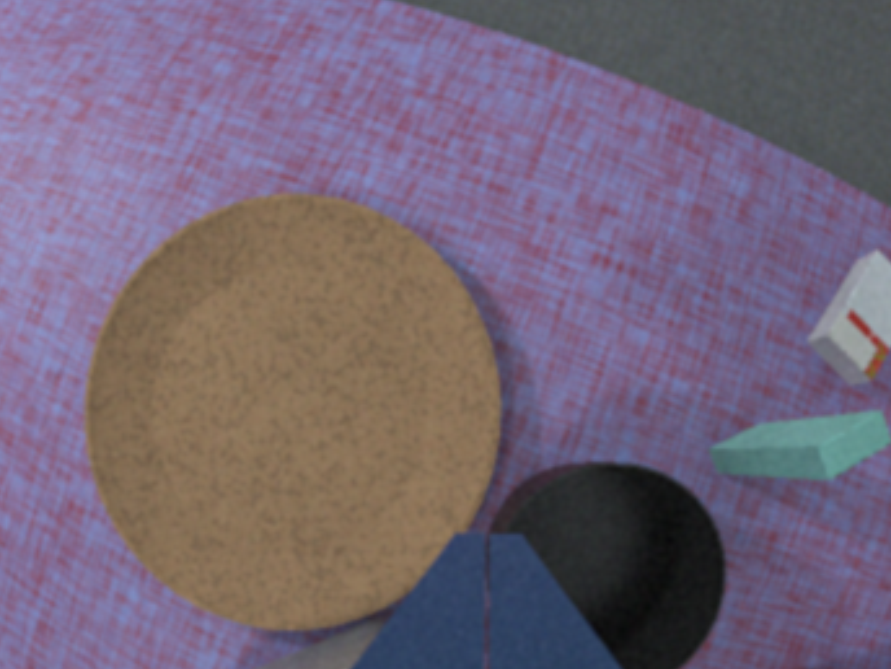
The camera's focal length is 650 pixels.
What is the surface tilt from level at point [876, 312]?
roughly 0 deg
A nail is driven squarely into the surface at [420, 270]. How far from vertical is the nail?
roughly 26 deg
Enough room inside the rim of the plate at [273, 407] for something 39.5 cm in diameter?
no
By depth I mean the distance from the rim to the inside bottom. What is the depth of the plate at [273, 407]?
roughly 1.4 cm
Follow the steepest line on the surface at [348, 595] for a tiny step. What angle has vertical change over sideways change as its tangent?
roughly 26 deg
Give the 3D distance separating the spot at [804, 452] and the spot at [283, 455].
roughly 22.7 cm
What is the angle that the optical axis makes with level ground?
roughly 80 deg
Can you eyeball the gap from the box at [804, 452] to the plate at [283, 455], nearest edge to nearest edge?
roughly 10.6 cm
